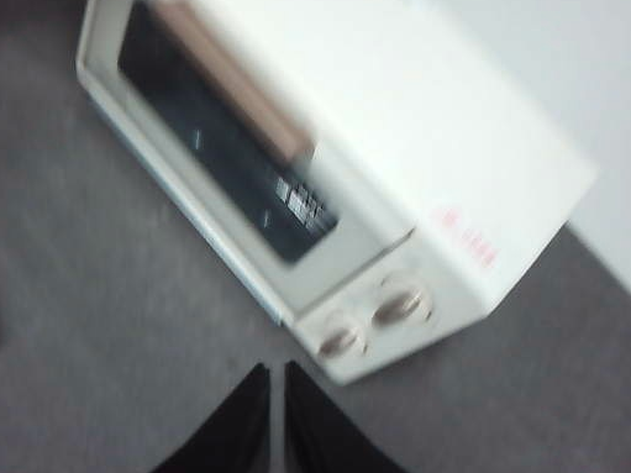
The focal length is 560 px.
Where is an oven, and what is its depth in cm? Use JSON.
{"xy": [363, 137], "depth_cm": 33.8}
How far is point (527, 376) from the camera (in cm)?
59.8
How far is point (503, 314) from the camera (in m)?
0.63
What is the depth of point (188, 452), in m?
0.08
